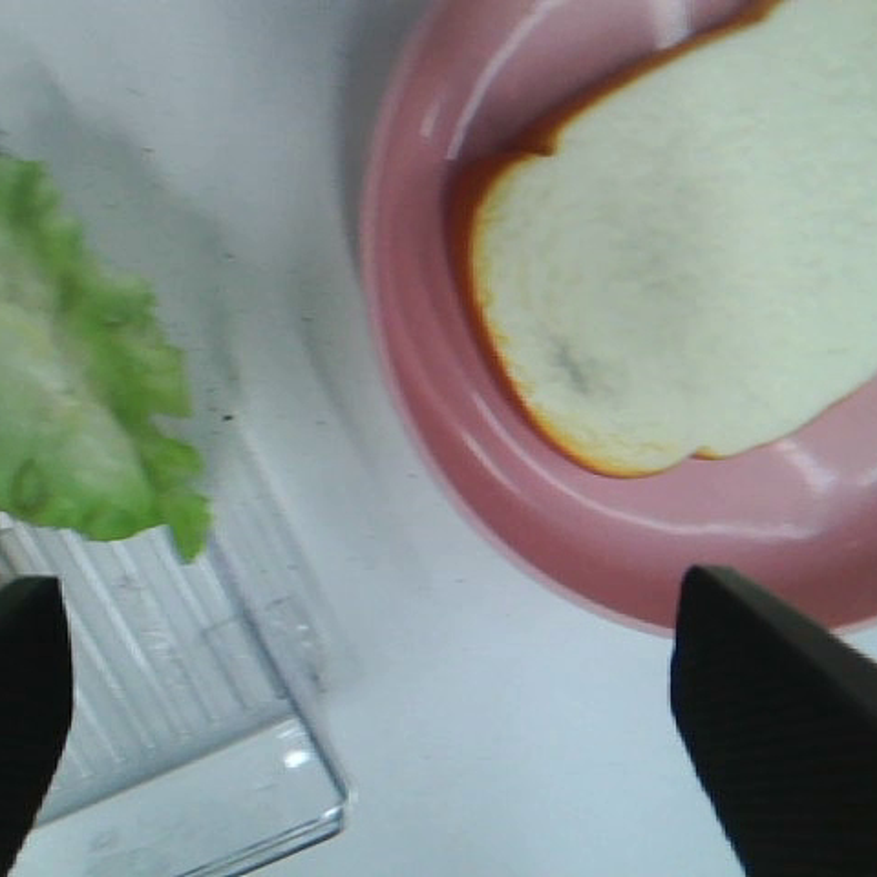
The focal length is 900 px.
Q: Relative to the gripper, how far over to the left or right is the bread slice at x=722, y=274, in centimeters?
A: 9.3 centimeters to the right
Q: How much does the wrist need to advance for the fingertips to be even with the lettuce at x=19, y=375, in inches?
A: ~4.8 inches
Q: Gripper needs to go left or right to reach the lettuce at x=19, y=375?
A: left
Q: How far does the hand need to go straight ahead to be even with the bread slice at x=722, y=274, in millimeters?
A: ~128 millimeters
